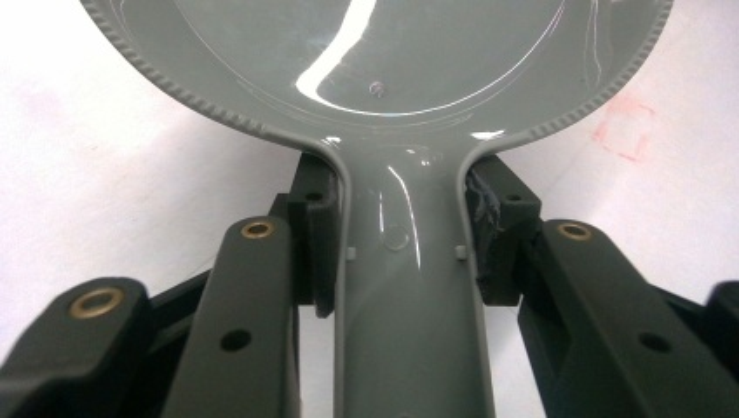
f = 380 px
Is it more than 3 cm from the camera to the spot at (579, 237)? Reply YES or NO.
YES.

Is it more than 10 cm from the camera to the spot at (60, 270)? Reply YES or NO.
YES.

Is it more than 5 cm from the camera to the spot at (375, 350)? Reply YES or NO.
YES.

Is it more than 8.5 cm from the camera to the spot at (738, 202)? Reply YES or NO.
YES.

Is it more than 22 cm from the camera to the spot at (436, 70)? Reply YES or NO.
NO.

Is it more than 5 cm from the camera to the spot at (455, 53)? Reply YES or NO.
YES.

